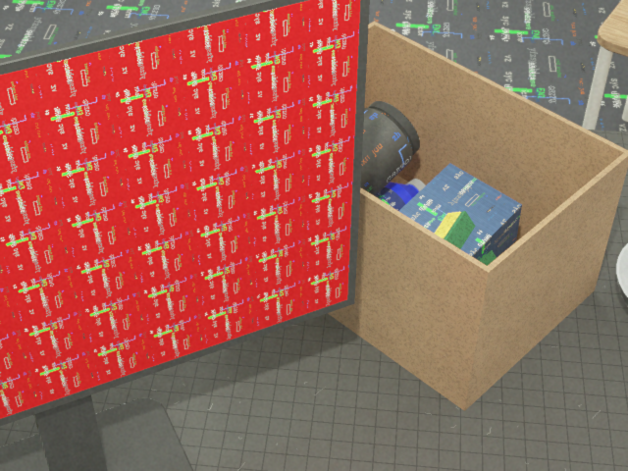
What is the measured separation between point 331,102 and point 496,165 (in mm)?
473

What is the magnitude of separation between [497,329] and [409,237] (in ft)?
0.46

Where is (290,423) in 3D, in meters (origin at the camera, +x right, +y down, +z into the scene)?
(-0.025, 0.207, 1.183)

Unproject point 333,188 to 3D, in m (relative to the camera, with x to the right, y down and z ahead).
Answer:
(0.018, -0.043, 0.985)

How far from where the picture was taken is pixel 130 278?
94.5cm

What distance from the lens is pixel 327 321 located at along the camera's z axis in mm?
1294

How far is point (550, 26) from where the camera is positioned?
309.9cm

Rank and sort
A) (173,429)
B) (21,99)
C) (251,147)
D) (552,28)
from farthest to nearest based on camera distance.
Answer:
(552,28), (173,429), (251,147), (21,99)

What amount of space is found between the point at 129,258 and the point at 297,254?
6.77 inches

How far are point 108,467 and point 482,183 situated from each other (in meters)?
0.54

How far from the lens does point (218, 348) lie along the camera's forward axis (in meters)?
1.06

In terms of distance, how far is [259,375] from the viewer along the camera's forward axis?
123.2 cm

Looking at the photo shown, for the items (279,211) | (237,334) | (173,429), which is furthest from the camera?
(173,429)

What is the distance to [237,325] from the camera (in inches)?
41.33

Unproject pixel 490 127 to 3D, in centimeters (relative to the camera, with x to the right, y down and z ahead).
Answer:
(21.5, -13.3, 131.2)

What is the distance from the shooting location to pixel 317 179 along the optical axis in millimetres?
968

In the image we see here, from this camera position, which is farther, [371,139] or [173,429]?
[371,139]

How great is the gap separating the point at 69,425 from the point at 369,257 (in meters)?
0.36

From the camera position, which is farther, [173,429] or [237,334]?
[173,429]

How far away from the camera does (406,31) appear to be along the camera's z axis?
3070mm

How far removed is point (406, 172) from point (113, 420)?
54.1 cm

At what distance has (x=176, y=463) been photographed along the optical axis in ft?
3.71
